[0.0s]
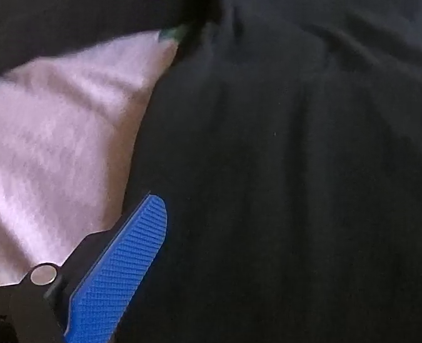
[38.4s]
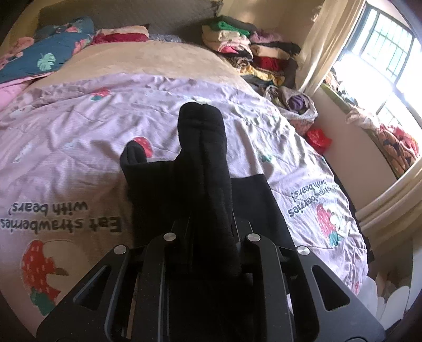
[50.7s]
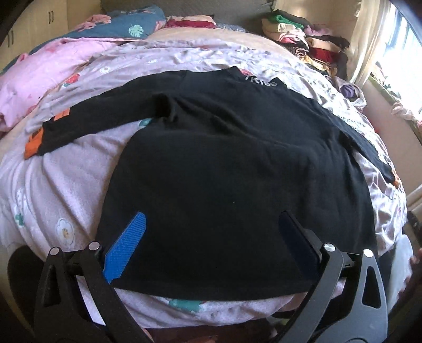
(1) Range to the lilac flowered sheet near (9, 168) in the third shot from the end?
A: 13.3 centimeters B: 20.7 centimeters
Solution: B
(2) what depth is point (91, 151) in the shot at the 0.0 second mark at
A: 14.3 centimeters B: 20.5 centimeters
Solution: B
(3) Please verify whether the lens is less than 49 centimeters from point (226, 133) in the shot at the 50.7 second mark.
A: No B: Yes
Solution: B
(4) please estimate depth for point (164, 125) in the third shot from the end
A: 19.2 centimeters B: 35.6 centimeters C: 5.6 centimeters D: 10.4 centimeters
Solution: A
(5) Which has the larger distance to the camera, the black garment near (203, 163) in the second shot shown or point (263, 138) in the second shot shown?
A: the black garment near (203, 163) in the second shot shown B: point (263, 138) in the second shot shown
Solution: B
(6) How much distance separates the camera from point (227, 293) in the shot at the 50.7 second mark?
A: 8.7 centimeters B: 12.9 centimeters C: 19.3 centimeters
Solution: B
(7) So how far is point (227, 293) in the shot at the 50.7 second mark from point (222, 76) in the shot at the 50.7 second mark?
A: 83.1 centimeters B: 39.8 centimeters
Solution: B
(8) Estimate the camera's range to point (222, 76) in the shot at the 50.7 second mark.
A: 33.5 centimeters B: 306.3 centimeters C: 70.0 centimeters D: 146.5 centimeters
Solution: A
